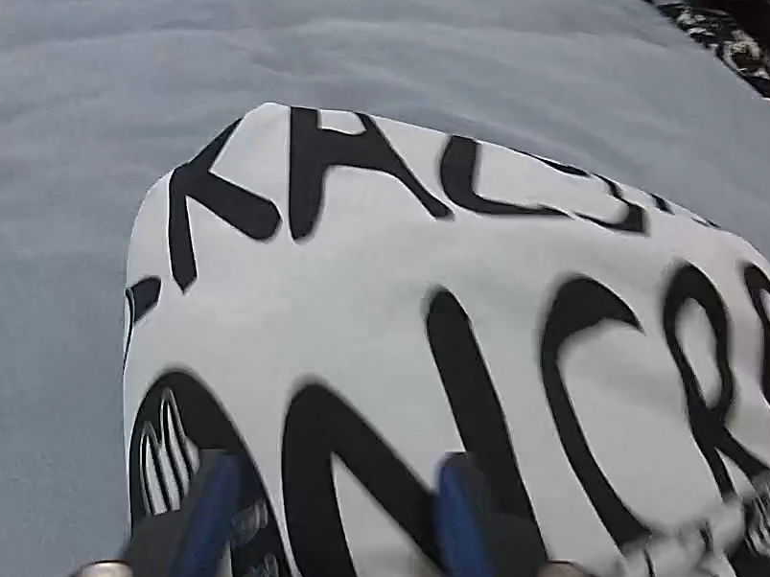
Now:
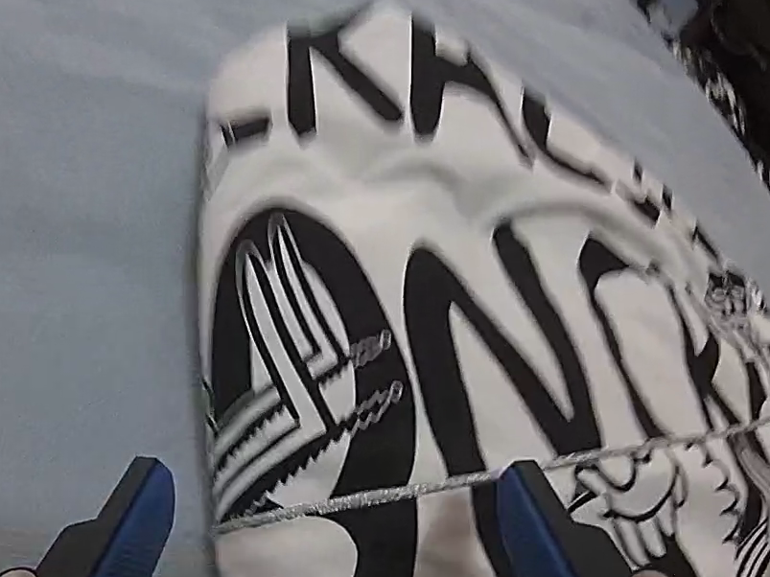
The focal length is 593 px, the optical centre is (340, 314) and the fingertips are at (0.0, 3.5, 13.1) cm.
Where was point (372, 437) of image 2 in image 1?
out of view
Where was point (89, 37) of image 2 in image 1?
[36, 215]
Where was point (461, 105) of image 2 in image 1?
[352, 189]
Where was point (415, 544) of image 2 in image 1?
out of view
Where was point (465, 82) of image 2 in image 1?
[354, 162]
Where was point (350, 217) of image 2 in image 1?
[229, 369]
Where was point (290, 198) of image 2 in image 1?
[176, 364]
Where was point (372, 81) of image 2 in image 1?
[248, 199]
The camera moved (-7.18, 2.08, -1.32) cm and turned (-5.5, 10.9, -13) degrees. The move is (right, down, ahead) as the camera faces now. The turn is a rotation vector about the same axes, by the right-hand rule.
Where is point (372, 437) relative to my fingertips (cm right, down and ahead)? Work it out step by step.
In image 1: out of view, so can't triangulate
Depth by eye ≈ 16.3 cm
Right of the camera = (x - centre x) · depth / focal length = (372 - 340) · 16.3 / 593 = 0.9 cm
Down from the camera = (y - centre y) · depth / focal length = (437 - 314) · 16.3 / 593 = 3.4 cm
From the fingertips = (right, down, depth) - fingertips = (0.9, 3.4, 16.3) - (0.0, 3.5, 13.1) = (0.9, -0.1, 3.2) cm
Would closing now pinch that exact spot? no
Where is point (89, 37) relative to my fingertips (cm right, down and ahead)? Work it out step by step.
In image 1: (36, 215)
Lens distortion: large, but it mostly cancels out here
Corrected for the turn = (36, 215) rotated by (5.5, -10.9, 13) degrees = (-91, 48)
Disparity in x = -91 - 89 = -180 px
Pixels from centre = -91 - 340 = -431 px
Depth = (focal length · move right - pixels from centre · move ahead) / disparity = (593 · (-7.18) - (-431) · (-1.32)) / (-180) = (-4257.74 - 568.92) / (-180) = -4826.66 / (-180) = 26.8 cm
Right of the camera ≈ -13.2 cm
Down from the camera ≈ -14.6 cm
From the fingertips = (right, down, depth) - fingertips = (-13.2, -14.6, 26.8) - (0.0, 3.5, 13.1) = (-13.2, -18.1, 13.7) cm
Would closing now pinch that exact spot? no
